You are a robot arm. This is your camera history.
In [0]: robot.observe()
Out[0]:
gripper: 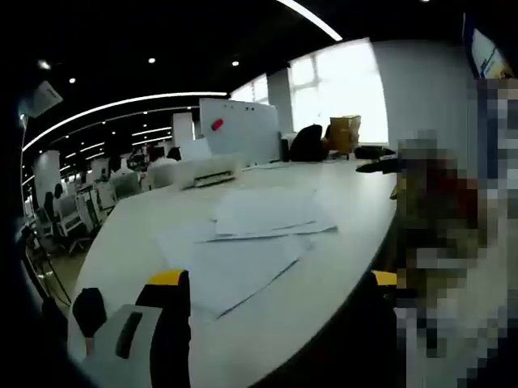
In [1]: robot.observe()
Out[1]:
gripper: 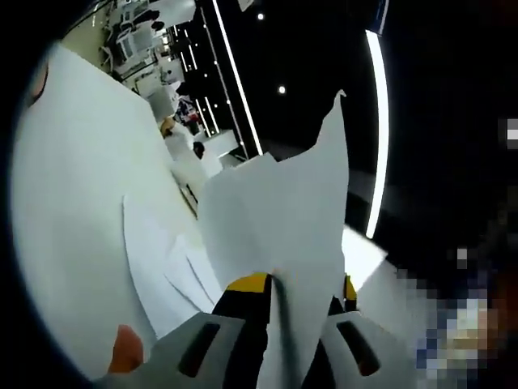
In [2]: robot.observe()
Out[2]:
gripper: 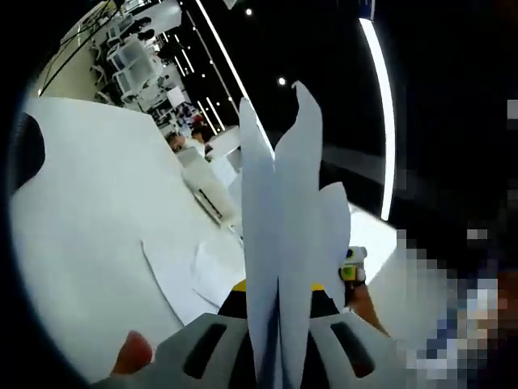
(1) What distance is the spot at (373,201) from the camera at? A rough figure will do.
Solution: 3022 mm
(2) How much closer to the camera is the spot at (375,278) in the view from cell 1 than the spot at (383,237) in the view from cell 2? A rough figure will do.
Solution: 348 mm
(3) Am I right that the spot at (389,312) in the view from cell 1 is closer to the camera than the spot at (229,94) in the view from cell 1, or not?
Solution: yes
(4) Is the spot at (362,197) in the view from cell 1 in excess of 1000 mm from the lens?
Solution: yes
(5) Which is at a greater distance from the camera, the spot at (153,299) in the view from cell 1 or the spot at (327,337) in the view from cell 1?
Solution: the spot at (153,299) in the view from cell 1
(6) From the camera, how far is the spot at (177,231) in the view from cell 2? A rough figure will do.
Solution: 319 mm
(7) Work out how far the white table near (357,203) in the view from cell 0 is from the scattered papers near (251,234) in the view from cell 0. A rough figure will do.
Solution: 307 mm
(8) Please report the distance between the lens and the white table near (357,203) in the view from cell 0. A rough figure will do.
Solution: 442 mm
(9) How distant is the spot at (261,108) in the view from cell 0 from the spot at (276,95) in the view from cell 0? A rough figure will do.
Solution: 2189 mm
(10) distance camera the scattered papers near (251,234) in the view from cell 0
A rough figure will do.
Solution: 331 mm
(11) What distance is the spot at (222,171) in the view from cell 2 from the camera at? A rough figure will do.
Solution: 1131 mm
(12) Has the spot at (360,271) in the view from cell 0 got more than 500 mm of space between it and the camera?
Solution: no
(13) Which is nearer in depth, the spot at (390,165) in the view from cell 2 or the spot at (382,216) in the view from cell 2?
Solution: the spot at (390,165) in the view from cell 2
